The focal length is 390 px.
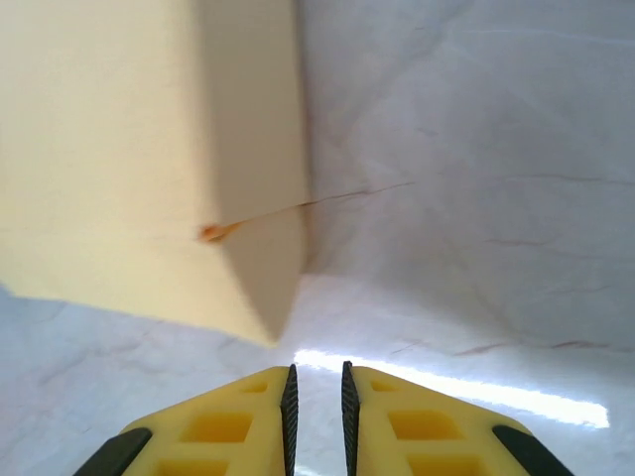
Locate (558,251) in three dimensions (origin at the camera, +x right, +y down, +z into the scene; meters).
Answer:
(0.059, 0.003, 0.093)

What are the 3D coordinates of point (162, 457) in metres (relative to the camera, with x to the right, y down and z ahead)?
(-0.022, 0.031, 0.055)

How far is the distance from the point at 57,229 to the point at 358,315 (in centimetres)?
9.7

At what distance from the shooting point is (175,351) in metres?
0.165

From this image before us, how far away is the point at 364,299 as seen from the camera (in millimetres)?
120

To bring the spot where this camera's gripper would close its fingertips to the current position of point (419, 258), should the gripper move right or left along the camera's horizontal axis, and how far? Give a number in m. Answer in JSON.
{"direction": "right", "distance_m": 0.028}

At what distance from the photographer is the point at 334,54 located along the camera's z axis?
0.357ft

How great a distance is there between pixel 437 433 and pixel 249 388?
3.6 centimetres

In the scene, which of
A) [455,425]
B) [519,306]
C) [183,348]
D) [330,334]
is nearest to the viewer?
[455,425]

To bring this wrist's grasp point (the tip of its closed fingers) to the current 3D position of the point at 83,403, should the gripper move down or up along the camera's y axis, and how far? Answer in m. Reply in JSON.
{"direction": "down", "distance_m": 0.053}

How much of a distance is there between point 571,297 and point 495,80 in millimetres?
56

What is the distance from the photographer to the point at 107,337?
0.611ft

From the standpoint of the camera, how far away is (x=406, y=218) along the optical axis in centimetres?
10.9

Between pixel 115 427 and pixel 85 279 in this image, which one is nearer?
pixel 85 279

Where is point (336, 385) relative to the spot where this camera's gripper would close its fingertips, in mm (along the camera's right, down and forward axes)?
(7, 14, 38)

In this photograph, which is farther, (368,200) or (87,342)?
(87,342)

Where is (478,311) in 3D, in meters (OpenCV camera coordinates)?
(0.045, 0.020, 0.105)

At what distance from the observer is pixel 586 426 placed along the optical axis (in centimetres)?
9.8

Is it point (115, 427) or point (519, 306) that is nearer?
point (519, 306)

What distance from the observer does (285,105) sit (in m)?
0.105

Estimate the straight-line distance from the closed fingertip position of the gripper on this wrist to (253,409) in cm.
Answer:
2.7

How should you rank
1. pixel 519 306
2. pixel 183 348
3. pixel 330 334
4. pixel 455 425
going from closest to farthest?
1. pixel 455 425
2. pixel 519 306
3. pixel 330 334
4. pixel 183 348

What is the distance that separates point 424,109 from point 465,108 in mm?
10

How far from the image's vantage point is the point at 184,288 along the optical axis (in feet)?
0.347

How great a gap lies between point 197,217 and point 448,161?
0.064 m

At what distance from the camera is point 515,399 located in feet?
0.343
